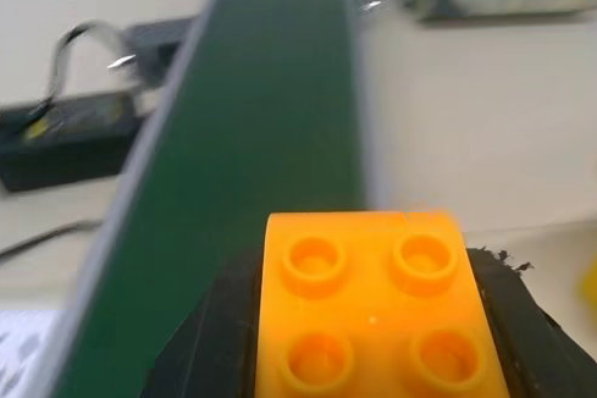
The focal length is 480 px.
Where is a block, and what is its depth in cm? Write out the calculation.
Position in the image: (375, 341)
Edges: (256, 358), (497, 358)
Span in the image = 497 - 256 = 241 px
Actual span ≈ 3.2 cm
Distance from the camera = focal length · actual span / span in the image = 480 · 3.2 / 241 = 6.4 cm
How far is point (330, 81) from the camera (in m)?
0.231
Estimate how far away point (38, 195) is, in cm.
29.2
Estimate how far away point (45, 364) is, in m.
0.126
